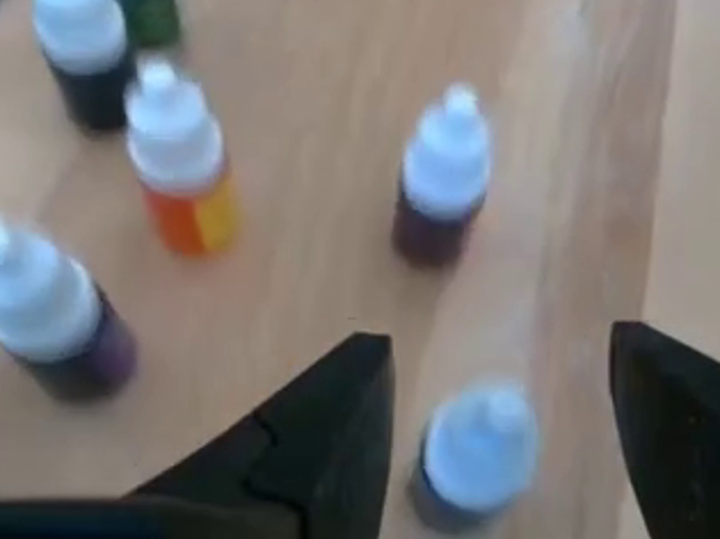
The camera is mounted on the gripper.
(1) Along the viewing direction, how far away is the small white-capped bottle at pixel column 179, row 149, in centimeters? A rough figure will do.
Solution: 14 cm
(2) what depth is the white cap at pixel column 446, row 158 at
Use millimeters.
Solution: 142 mm
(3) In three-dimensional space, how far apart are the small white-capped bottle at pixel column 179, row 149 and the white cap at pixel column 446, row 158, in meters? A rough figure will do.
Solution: 0.05 m
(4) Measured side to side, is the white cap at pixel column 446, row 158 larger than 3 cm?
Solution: no
